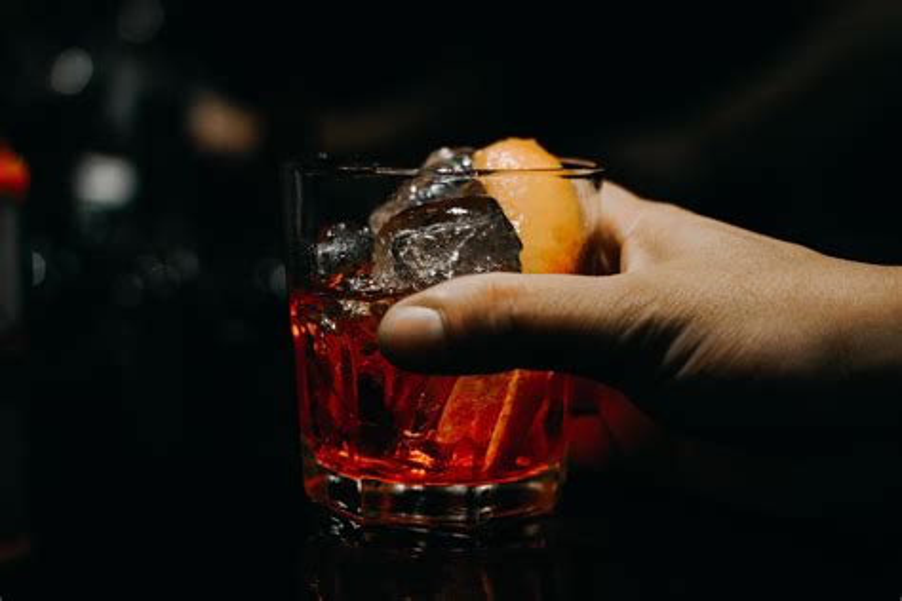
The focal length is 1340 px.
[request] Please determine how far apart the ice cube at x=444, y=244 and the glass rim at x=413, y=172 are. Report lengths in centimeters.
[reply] 2.3 cm
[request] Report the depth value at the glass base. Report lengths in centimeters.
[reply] 35.3 cm
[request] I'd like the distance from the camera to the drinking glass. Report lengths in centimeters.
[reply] 35.7 cm
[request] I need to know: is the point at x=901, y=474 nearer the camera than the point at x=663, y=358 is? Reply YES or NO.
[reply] NO
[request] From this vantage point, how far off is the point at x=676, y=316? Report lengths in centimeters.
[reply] 33.4 cm
